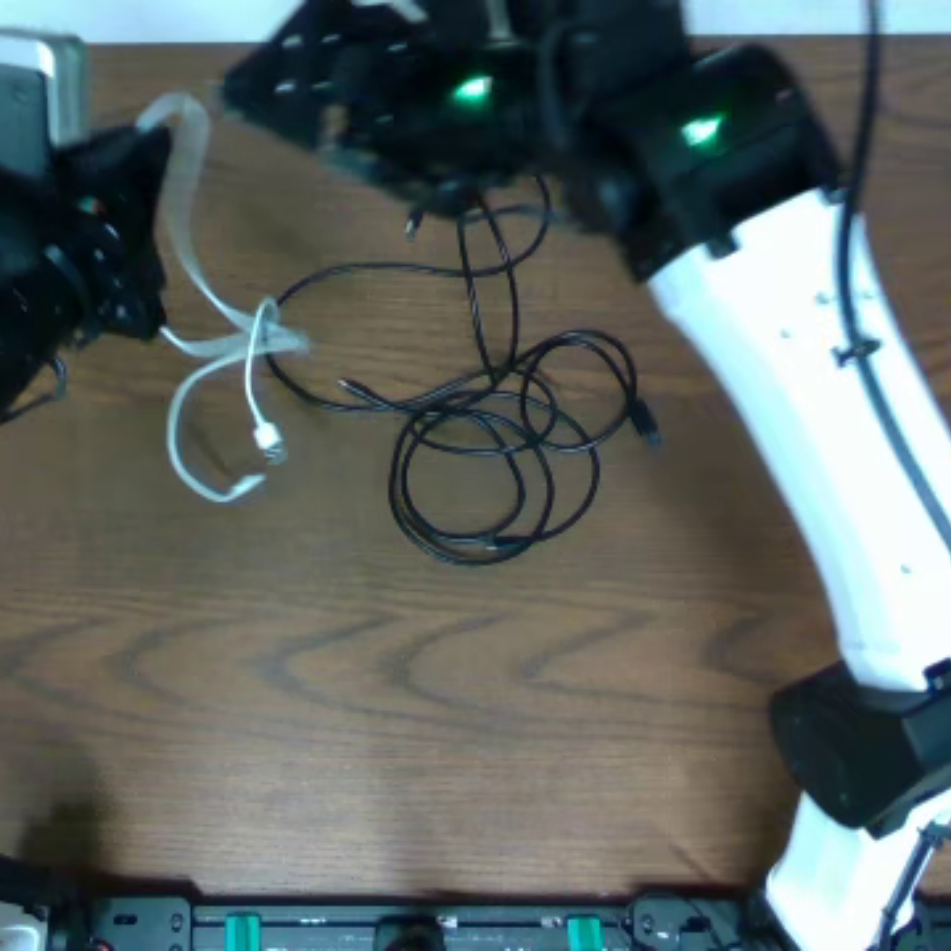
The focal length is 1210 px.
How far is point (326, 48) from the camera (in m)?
0.539
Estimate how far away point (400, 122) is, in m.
0.555
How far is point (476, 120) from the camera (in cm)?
53.2
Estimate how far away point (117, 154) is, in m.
0.520
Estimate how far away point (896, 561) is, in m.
0.427
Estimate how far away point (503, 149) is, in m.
0.532
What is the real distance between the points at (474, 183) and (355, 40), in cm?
9.8
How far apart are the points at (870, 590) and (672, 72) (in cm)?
21.5
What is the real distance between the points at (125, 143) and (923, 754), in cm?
39.8
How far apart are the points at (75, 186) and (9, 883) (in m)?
0.423
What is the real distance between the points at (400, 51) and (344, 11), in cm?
3.1
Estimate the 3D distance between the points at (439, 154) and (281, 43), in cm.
9.5
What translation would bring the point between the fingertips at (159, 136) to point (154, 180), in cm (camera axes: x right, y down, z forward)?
-0.1, 2.4, -1.0
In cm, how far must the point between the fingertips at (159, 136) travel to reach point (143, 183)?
2.8
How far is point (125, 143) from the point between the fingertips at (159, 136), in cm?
4.2
